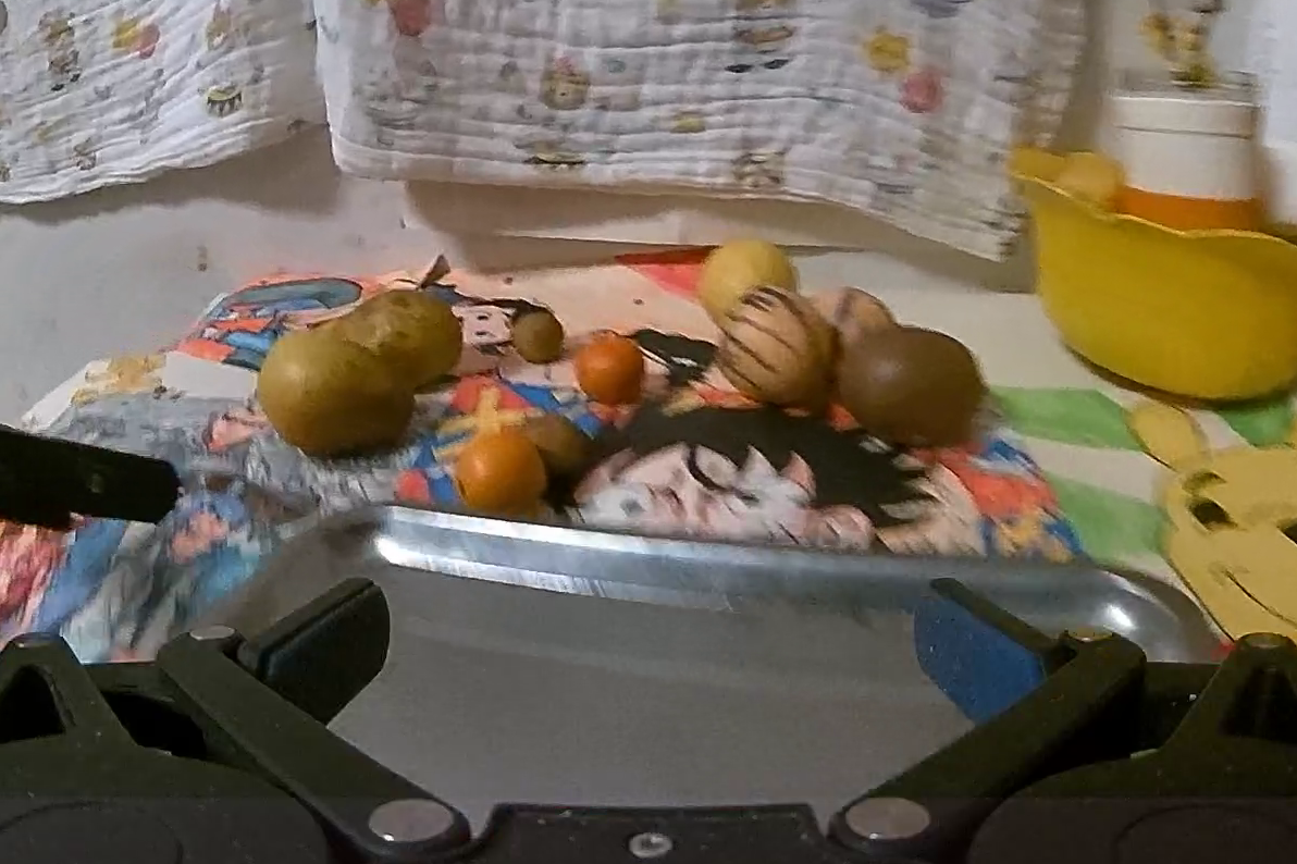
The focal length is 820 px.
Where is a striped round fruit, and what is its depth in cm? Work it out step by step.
Location: (778, 344)
Edges: (768, 402), (785, 291)
Size in the image = √((785 − 768)² + (402 − 291)²) = 112 px
Real size ≈ 5.1 cm
Distance = focal length × real size ÷ size in the image = 820 × 5.1 ÷ 112 = 37.3 cm
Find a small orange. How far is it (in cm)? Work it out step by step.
Location: (608, 369)
Edges: (609, 333), (609, 404)
Size in the image = 404 − 333 = 71 px
Real size ≈ 3.4 cm
Distance = focal length × real size ÷ size in the image = 820 × 3.4 ÷ 71 = 39.3 cm
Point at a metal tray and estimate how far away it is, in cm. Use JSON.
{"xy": [391, 545], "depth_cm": 28.2}
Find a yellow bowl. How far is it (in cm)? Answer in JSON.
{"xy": [1207, 315], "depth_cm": 31.1}
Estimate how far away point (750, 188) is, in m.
0.478
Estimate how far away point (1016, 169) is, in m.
0.424
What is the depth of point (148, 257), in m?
0.577
